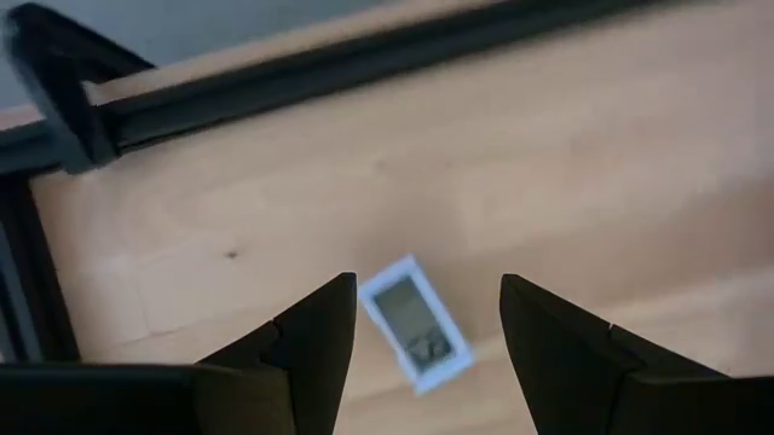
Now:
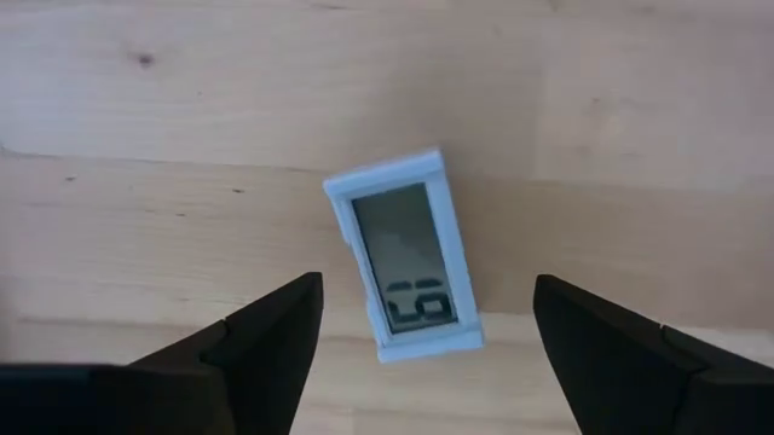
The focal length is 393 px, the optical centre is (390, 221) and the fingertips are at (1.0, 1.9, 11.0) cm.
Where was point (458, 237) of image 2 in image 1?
[439, 301]
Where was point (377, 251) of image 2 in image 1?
[395, 322]
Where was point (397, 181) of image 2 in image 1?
[393, 278]
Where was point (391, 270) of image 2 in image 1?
[406, 331]
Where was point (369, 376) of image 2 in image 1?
[413, 412]
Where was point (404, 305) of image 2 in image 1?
[421, 352]
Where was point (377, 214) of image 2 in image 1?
[390, 300]
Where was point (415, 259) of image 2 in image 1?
[418, 320]
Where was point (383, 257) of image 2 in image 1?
[400, 325]
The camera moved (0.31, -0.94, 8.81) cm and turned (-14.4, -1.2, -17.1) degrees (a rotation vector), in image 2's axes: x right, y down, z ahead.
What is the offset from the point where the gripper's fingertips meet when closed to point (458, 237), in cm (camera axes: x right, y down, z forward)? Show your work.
In image 1: (439, 301)
Lens distortion: small
Corrected for the turn = (439, 301) rotated by (14.4, 1.2, 17.1) degrees = (435, 214)
Parallax in x = 435 - 458 = -23 px
Pixels from centre = 435 - 390 = 45 px
Depth = (focal length × move right - pixels from centre × move ahead) / parallax = (393 × 0.31 - 45 × 8.81) / (-23) = (121.83 - 396.45) / (-23) = -274.62 / (-23) = 11.9 cm
Right of the camera = (x - centre x) × depth / focal length = (458 - 390) × 11.9 / 393 = 2.1 cm
Down from the camera = (y - centre y) × depth / focal length = (237 - 221) × 11.9 / 393 = 0.5 cm
Offset = (right, down, depth) - fingertips = (2.1, 0.5, 11.9) - (1.0, 1.9, 11.0) = (1.1, -1.4, 0.9) cm
Between the fingers? maybe
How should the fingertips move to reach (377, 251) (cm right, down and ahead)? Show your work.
In image 1: (395, 322)
Lens distortion: small
Corrected for the turn = (395, 322) rotated by (14.4, 1.2, 17.1) degrees = (388, 221)
Parallax in y = 221 - 251 = -30 px
Pixels from centre = 221 - 221 = 0 px
Depth = (focal length × move down - pixels from centre × move ahead) / parallax = (393 × (-0.94) - 0 × 8.81) / (-30) = (-369.42 - 0) / (-30) = -369.42 / (-30) = 12.3 cm
Right of the camera = (x - centre x) × depth / focal length = (377 - 390) × 12.3 / 393 = -0.4 cm
Down from the camera = (y - centre y) × depth / focal length = (251 - 221) × 12.3 / 393 = 0.9 cm
Offset = (right, down, depth) - fingertips = (-0.4, 0.9, 12.3) - (1.0, 1.9, 11.0) = (-1.4, -1.0, 1.3) cm
Between the fingers? no
